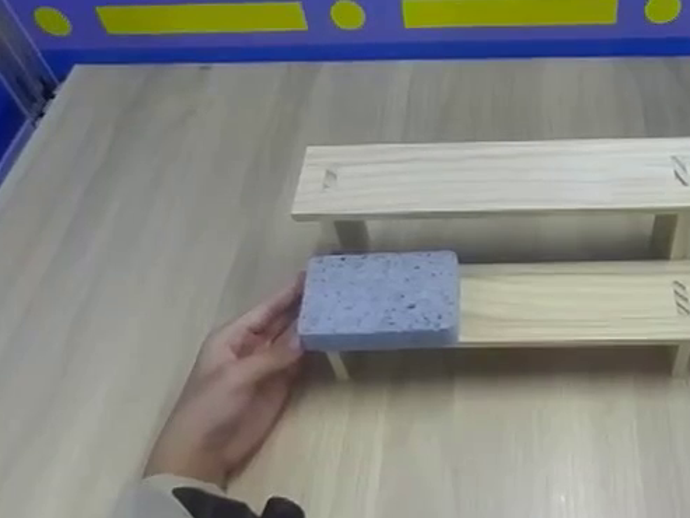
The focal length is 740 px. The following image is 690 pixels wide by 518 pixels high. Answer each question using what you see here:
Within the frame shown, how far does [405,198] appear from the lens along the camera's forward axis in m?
0.521

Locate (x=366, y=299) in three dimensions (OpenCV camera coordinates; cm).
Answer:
(1.6, 2.8, 51.9)

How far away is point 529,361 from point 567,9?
380 millimetres

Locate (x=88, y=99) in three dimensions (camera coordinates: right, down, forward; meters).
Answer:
(-0.261, -0.168, 0.847)

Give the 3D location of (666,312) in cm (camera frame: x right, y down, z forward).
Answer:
(22.3, 3.8, 48.7)

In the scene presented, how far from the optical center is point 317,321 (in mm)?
518

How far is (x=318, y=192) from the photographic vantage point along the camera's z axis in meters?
0.542

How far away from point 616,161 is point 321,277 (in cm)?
22.5

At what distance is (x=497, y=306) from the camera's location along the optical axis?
520mm

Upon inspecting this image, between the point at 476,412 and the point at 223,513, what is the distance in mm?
181

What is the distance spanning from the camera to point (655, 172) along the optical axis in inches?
19.11

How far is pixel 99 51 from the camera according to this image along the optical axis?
0.874 m

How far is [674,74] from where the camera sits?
2.325 ft

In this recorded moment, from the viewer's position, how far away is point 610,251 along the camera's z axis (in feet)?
1.948

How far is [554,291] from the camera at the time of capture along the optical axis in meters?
0.516
